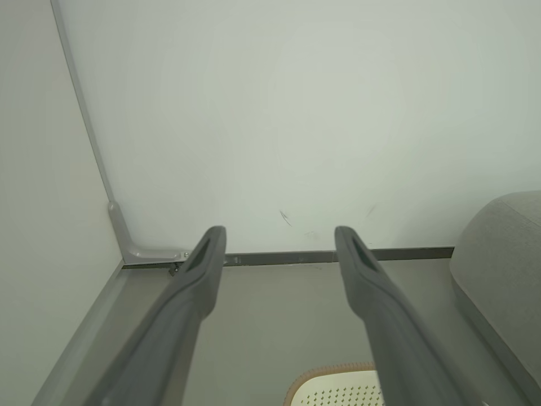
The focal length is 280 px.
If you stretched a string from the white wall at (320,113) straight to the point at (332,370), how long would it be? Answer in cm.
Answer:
58.3
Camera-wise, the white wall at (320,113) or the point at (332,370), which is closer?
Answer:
point at (332,370)
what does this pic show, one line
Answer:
A gripper's two grey fingers in front of a white wall and grey floor, with a rounded grey object on the right and a cream perforated item at the bottom.
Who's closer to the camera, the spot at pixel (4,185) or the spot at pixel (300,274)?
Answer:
spot at pixel (4,185)
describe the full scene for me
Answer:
Two grey gripper fingers reach in from the bottom, facing a mostly bare white wall with a few faint scuffs and a dark strip along its base. A grey cable cover runs down the left corner, and a rounded grey padded-looking object sits at the right edge. At the bottom, partly hidden by a finger, is a cream perforated object with a tan rim.
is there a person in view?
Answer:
no, nobody in view
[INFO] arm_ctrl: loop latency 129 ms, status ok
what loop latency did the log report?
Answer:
129 ms
